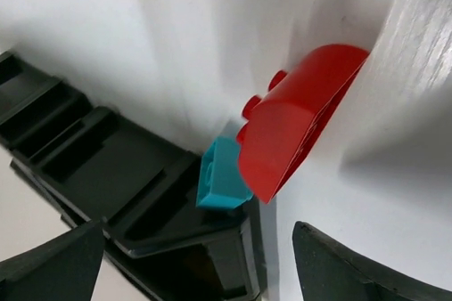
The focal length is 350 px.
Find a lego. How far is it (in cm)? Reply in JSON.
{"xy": [287, 120], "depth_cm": 10.2}
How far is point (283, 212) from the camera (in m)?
0.211
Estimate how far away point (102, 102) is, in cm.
28.6
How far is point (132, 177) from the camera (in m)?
0.230
